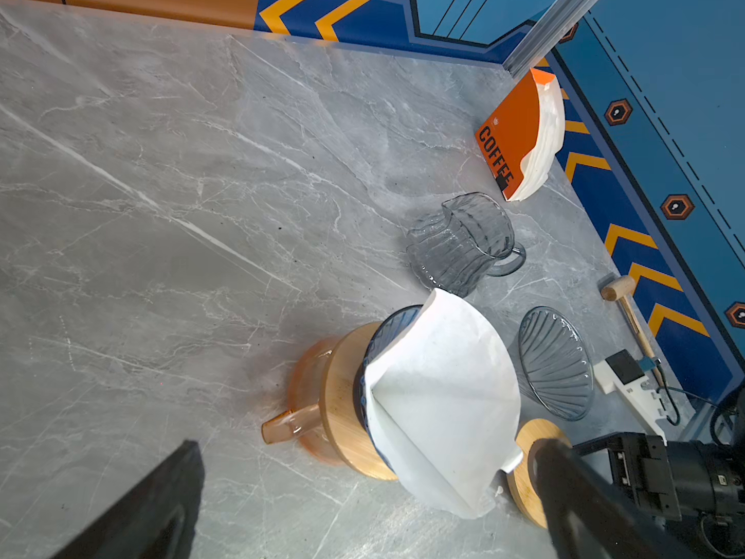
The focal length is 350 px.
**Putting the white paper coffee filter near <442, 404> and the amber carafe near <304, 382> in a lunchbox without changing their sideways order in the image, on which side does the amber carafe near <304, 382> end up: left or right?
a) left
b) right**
a

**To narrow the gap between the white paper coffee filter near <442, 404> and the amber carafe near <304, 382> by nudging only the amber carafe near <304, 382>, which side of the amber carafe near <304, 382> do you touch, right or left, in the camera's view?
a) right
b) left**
b

